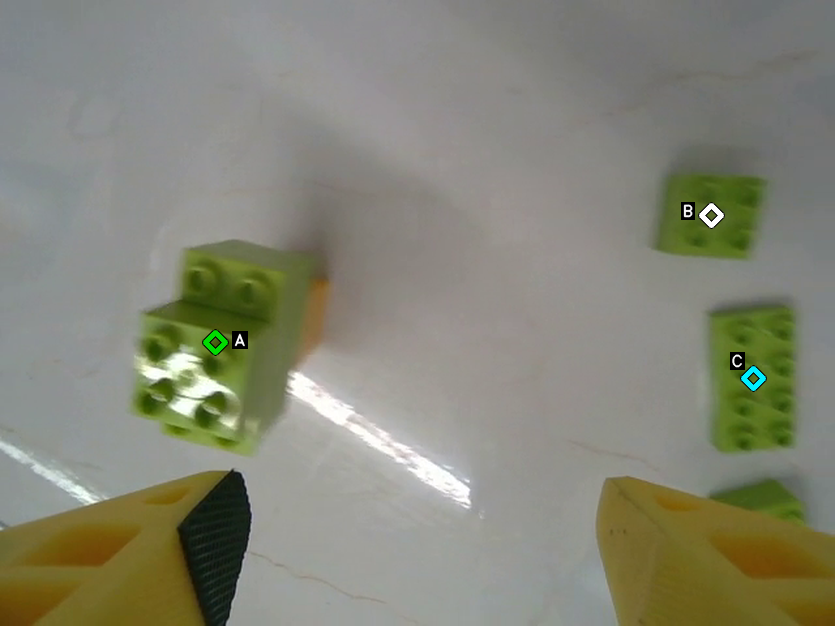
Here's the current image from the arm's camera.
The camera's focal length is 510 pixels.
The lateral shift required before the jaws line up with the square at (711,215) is 11.1 cm to the right.
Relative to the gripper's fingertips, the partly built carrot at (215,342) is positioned 5.6 cm to the left, 0.3 cm up and 5.2 cm forward.
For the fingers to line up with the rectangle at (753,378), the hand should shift 14.0 cm to the right.
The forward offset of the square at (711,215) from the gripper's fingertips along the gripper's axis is 12.2 cm.
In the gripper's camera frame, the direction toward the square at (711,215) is up.
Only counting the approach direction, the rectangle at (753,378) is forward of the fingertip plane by 11.2 cm.
